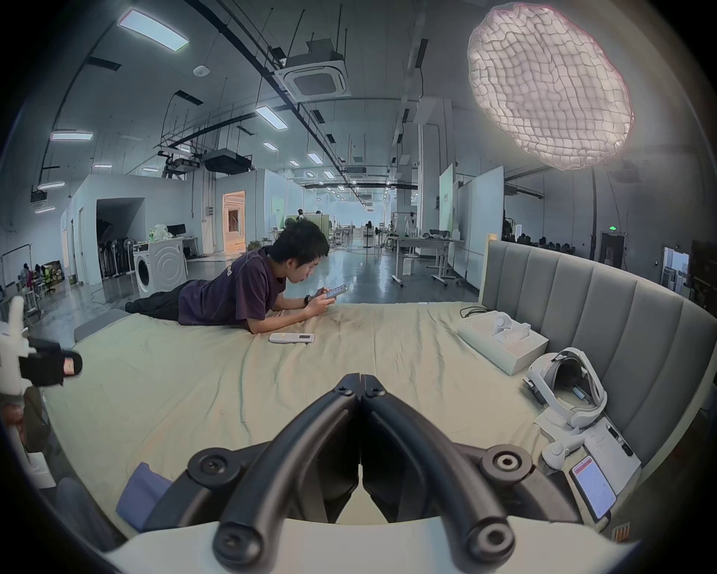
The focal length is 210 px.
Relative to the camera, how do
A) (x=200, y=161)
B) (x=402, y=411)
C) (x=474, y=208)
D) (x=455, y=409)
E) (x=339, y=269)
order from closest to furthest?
(x=402, y=411), (x=455, y=409), (x=474, y=208), (x=339, y=269), (x=200, y=161)

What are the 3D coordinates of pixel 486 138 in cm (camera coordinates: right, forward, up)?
(388.0, 465.8, 450.8)

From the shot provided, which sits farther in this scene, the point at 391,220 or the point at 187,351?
the point at 391,220

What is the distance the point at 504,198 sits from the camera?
204.8 centimetres

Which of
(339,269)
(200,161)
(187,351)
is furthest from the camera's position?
(200,161)

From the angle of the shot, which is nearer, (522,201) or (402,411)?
(402,411)

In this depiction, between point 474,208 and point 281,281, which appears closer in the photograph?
point 281,281

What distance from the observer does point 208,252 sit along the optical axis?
627.5 cm

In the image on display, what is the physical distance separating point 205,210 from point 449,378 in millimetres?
8192

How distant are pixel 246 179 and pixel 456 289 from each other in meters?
7.245

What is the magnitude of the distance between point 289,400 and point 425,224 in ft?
18.882

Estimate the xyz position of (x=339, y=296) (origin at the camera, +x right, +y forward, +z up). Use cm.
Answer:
(-25.4, 283.2, -12.3)

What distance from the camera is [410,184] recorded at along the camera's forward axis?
247.95 inches

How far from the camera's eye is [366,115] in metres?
5.163

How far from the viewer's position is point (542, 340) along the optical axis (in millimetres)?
518

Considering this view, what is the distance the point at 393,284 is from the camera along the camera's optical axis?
3306mm

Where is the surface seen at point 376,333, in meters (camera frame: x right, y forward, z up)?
(0.068, 0.764, -0.167)

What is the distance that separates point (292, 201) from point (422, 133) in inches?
188.83

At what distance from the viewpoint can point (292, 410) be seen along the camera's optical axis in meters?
0.399

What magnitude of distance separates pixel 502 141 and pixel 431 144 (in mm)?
2439

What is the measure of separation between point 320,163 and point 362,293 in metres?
5.863

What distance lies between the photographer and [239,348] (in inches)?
24.38

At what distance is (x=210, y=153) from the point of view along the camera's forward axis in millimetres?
4611
